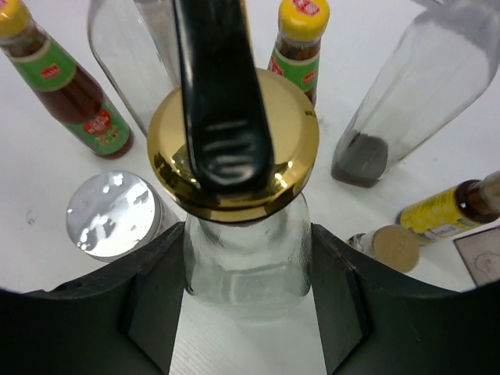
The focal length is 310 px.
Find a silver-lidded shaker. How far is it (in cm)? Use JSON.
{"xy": [113, 215], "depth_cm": 18.7}
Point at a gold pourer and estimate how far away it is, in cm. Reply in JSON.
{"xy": [293, 129], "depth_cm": 8.0}
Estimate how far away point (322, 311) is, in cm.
10.8
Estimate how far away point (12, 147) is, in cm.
36.6
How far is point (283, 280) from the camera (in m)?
0.126
